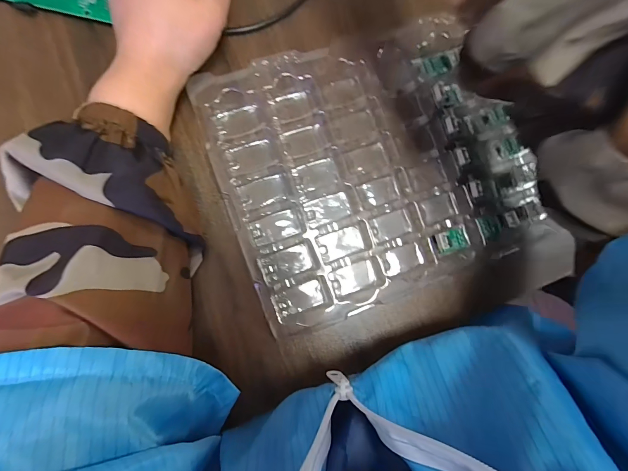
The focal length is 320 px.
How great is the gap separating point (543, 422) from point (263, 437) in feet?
0.482

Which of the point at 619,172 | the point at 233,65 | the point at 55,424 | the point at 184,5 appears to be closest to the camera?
the point at 55,424

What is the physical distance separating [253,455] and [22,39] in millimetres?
333

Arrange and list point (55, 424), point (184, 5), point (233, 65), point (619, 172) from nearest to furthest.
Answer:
point (55, 424)
point (619, 172)
point (184, 5)
point (233, 65)

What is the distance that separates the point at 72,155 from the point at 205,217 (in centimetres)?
9.3

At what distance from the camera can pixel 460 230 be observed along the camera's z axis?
273 millimetres

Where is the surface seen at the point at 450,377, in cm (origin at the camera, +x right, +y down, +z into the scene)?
(8.6, 9.0, 19.8)

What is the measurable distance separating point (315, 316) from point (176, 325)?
0.332 ft

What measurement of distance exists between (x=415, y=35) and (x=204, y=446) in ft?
1.128

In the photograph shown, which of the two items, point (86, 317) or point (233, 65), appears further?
point (233, 65)

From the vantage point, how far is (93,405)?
15.6 centimetres

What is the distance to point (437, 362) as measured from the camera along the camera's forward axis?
20.9 centimetres

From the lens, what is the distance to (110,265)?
0.185 m

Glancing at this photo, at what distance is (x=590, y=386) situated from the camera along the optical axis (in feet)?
0.525

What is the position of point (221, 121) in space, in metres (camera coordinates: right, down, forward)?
(-0.073, -0.090, 0.255)

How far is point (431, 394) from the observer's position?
0.631ft

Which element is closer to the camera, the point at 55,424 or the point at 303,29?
the point at 55,424

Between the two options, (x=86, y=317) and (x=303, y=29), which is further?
(x=303, y=29)

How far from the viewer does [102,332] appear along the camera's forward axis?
17.9 cm

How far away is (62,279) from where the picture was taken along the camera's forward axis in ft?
0.546

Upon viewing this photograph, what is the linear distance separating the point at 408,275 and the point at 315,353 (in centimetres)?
10.1

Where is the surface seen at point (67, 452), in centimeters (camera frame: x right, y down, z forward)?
(-11.4, 10.1, 14.6)

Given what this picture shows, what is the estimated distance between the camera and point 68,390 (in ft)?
0.510
